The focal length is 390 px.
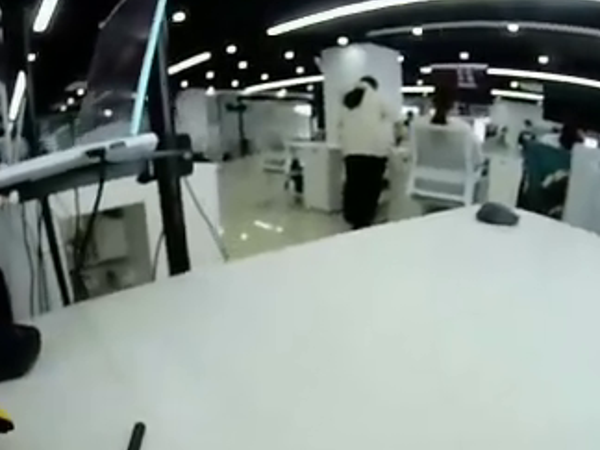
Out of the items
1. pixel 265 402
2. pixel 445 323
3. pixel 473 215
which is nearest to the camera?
pixel 265 402

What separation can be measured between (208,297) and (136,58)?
0.275 meters

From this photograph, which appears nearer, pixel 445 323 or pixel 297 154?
pixel 445 323

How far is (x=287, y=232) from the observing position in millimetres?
3462

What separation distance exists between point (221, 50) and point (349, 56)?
5.954 ft

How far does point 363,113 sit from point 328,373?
3405 mm

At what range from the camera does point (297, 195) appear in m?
4.497

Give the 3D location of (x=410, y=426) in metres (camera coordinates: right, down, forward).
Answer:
(0.066, 0.104, 0.189)

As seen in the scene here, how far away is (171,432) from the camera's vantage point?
0.177 m

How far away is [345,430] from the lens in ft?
0.611

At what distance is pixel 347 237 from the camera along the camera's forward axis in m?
0.556

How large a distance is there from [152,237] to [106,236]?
39.5 cm

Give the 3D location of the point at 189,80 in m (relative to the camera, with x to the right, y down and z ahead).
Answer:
(-1.438, -2.115, 5.218)

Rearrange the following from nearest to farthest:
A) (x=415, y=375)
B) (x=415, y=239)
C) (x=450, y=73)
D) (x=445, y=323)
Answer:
1. (x=415, y=375)
2. (x=445, y=323)
3. (x=415, y=239)
4. (x=450, y=73)

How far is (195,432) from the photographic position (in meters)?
0.179

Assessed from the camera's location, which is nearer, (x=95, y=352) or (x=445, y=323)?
(x=95, y=352)

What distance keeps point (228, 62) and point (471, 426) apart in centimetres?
575.3

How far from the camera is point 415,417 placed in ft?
0.644

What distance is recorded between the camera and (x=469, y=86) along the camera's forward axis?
10.949 ft

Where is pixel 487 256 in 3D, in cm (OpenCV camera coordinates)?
(25.8, 3.0, 49.1)

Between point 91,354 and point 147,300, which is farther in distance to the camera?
point 147,300

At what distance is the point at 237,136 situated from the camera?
5.304 metres

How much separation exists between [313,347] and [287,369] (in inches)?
1.31
